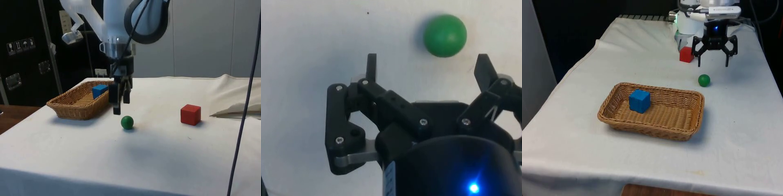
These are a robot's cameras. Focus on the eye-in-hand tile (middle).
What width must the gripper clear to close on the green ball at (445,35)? 4.4 centimeters
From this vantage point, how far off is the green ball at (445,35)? 27.8 centimeters
